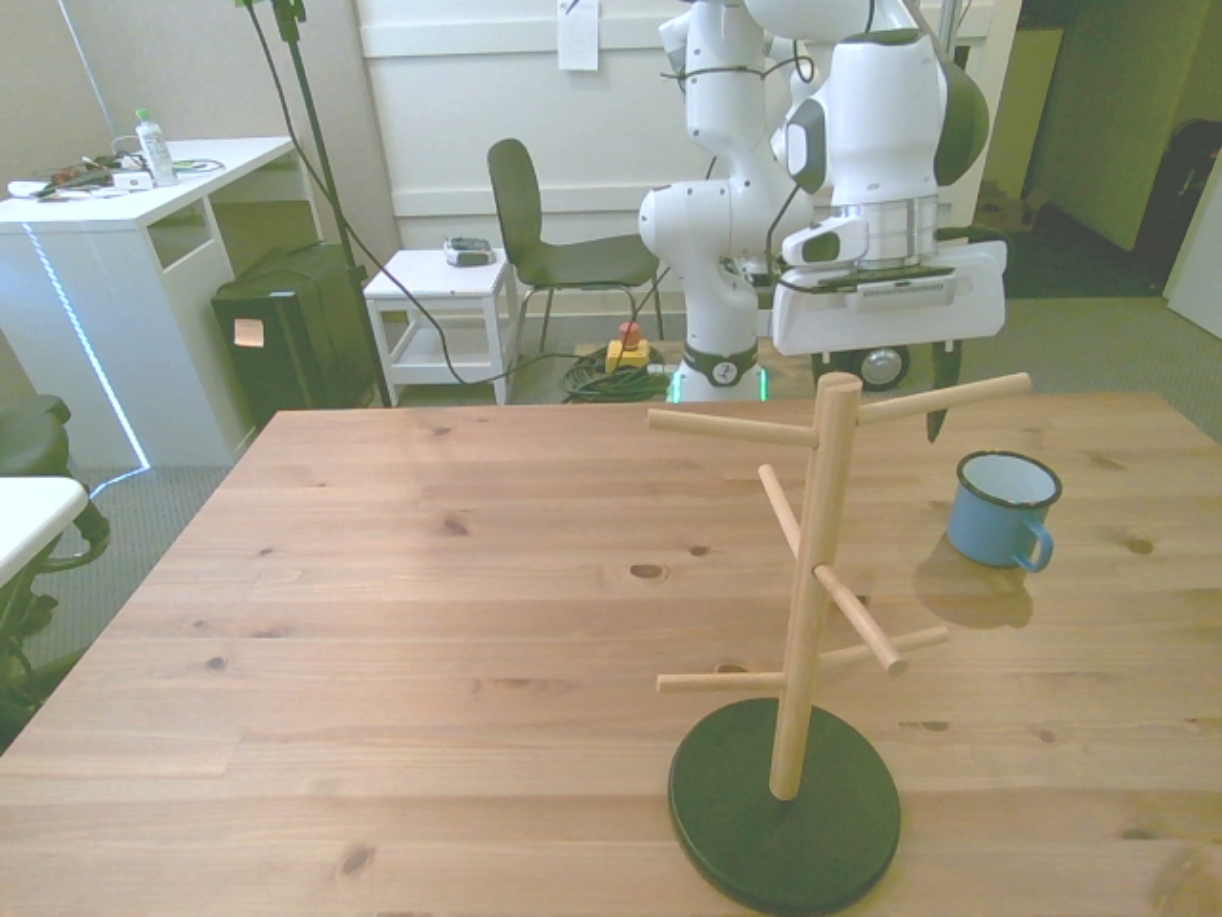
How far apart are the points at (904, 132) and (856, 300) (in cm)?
13.9
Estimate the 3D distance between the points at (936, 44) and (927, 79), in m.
0.176
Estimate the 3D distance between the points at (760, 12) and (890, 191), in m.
0.316
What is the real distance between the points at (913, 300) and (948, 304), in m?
0.029
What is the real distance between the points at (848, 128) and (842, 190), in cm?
4.8
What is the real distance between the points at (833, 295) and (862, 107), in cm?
15.0
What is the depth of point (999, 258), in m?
0.636
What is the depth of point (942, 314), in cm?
65.5
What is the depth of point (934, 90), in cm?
58.8
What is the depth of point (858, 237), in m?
0.622
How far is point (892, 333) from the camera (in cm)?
66.6
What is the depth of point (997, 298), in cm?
64.5
